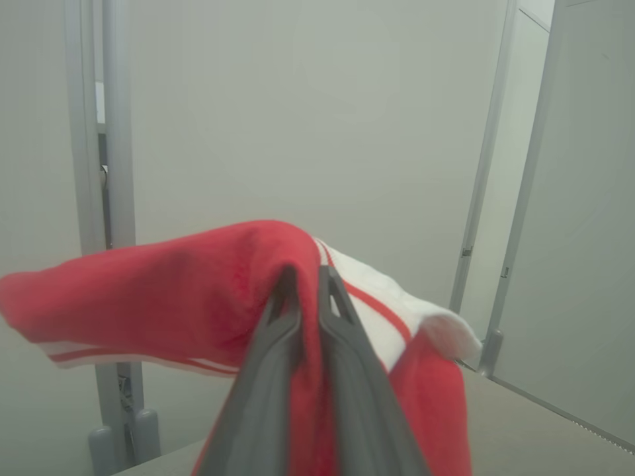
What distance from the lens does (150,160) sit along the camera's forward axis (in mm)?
508

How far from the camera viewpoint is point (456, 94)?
0.90m

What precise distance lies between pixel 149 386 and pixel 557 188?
104.0cm

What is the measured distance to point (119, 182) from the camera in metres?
0.49

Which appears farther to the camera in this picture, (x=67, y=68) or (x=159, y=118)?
(x=159, y=118)

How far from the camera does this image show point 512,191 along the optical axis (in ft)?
3.23

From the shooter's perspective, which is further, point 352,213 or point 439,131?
point 439,131

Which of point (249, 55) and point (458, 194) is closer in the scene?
point (249, 55)

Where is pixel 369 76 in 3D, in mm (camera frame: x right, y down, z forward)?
(112, -351, 717)

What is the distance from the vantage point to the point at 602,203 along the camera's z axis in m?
0.75

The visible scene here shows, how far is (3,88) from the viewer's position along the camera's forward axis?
1.256 ft

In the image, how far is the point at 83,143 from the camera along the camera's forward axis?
0.45 metres

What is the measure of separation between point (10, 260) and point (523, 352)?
117.7cm

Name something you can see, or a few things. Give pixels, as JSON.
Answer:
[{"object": "garment", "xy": [170, 291]}]

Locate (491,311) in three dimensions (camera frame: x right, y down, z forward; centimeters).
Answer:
(55.5, 23.3, 102.4)

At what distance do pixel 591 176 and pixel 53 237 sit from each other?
1.08m

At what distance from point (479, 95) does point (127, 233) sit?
38.96 inches

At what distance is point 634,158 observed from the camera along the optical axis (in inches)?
27.12
